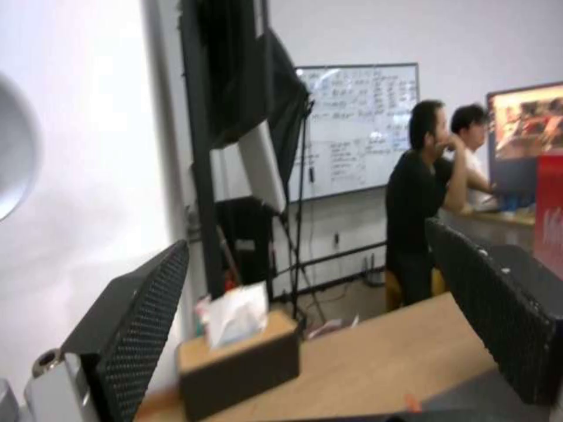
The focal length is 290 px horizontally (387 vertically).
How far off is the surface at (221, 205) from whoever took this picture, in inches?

100.1 in

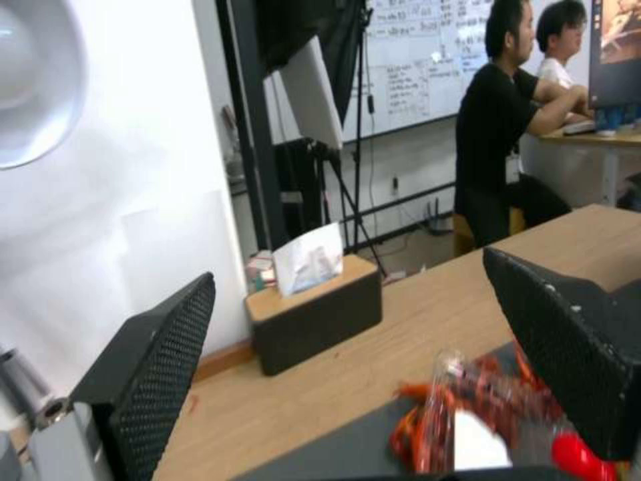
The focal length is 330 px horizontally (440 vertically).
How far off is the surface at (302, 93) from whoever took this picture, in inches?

48.0 in

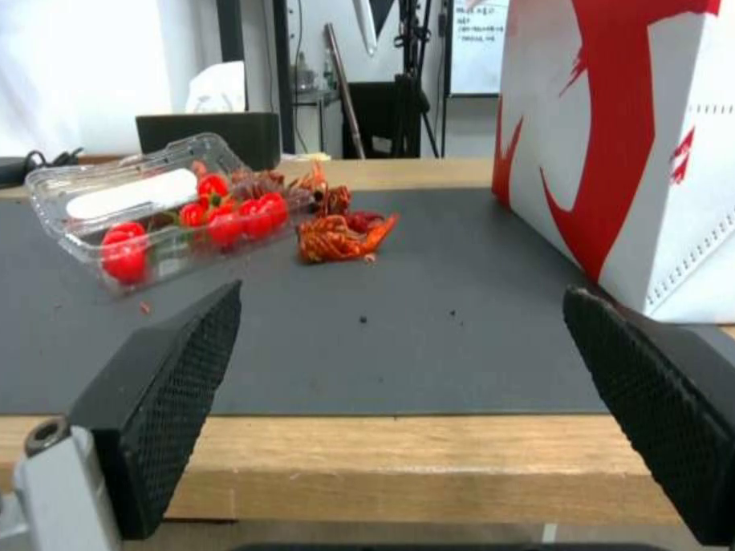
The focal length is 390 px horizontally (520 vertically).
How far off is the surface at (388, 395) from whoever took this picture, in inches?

7.8 in

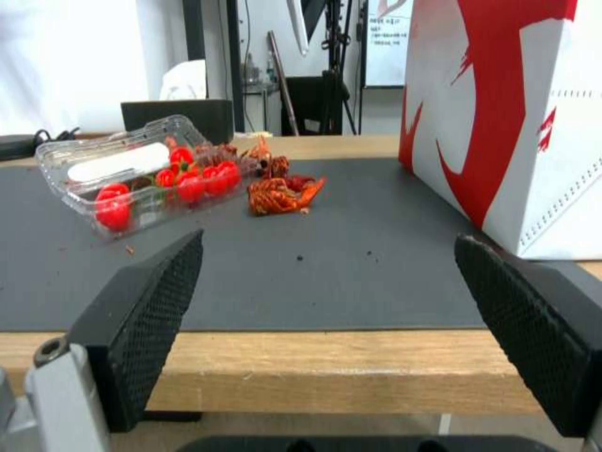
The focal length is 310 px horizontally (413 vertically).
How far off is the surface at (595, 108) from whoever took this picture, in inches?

8.3 in

